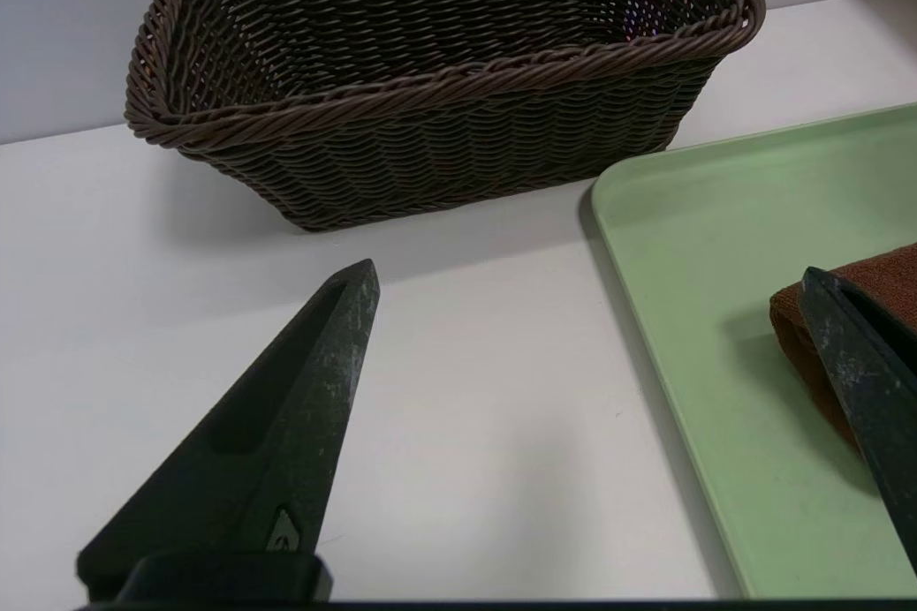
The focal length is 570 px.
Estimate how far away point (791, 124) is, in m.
0.369
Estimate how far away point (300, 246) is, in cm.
33.0
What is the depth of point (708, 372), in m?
0.259
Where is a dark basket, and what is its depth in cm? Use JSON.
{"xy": [440, 89], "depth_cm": 24.1}
